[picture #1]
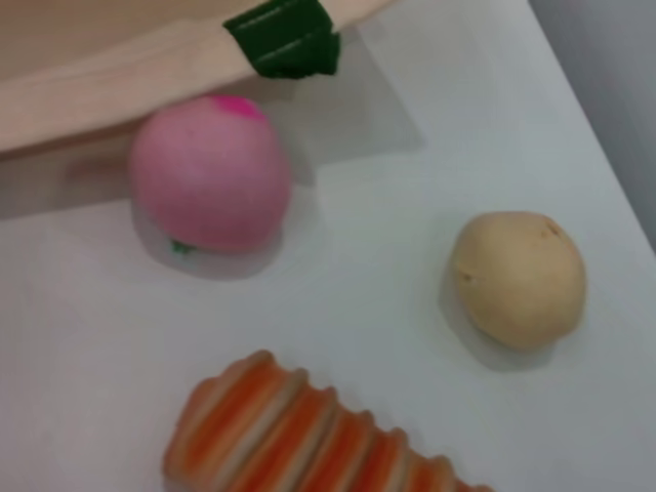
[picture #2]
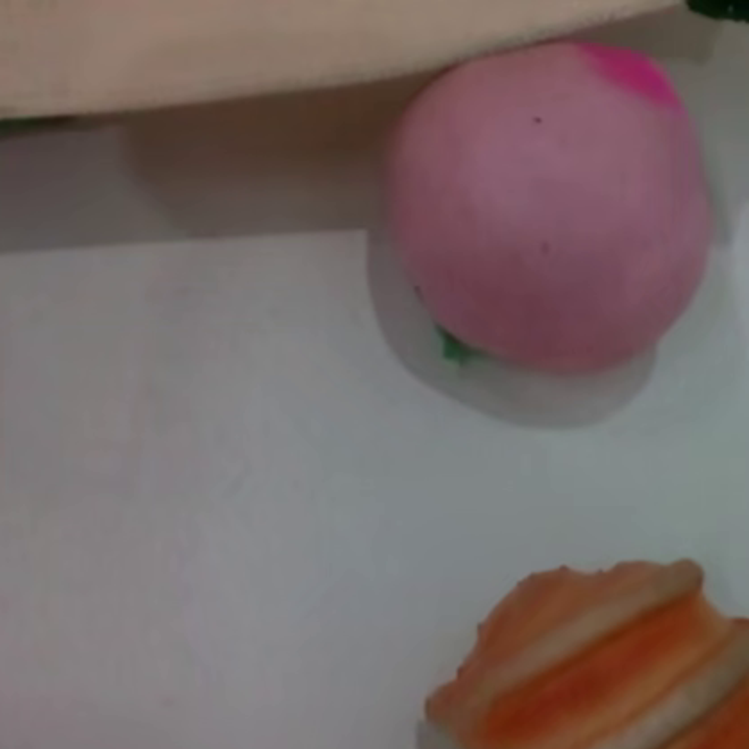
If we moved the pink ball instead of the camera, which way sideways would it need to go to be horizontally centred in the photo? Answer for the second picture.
left
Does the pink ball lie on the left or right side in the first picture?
left
